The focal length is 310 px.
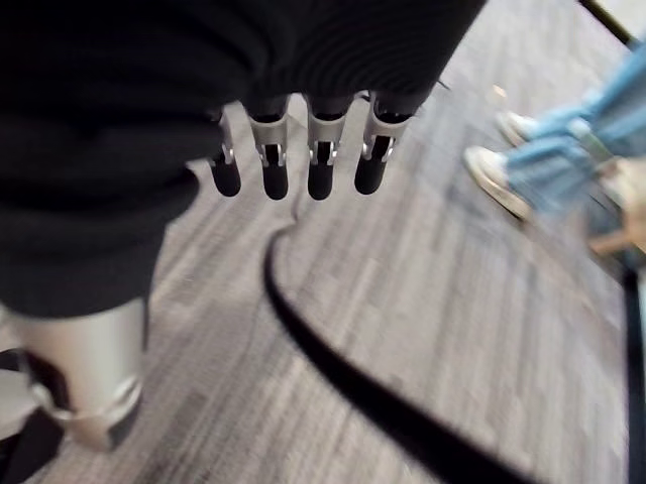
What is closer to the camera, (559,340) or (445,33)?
(445,33)

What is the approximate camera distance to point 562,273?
0.916m

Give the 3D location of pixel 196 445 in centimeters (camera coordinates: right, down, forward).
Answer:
(-17.5, 27.2, 46.4)

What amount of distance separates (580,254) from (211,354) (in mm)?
1093

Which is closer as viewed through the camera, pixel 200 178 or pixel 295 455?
pixel 295 455

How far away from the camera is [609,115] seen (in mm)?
706

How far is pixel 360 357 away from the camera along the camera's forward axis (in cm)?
60.0

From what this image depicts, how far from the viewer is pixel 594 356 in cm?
84.2

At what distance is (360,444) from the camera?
1.778 feet

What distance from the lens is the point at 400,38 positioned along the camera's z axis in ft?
0.229

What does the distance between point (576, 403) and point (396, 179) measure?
702 millimetres

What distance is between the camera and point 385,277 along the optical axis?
2.293 ft

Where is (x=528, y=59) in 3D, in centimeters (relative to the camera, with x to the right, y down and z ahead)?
(92.1, -86.8, 138.1)

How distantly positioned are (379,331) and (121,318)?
599 millimetres

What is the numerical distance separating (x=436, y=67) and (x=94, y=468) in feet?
1.867

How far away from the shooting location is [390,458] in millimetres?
551

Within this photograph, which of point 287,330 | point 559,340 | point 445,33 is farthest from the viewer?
point 559,340

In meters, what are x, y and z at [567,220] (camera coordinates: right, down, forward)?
(0.801, -0.125, 1.015)

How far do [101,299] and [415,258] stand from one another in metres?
0.742

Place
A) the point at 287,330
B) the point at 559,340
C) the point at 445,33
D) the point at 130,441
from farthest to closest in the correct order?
1. the point at 559,340
2. the point at 287,330
3. the point at 130,441
4. the point at 445,33

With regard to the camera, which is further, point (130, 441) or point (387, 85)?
point (130, 441)

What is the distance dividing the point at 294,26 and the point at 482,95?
134.6cm

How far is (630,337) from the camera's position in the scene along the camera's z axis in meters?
0.912
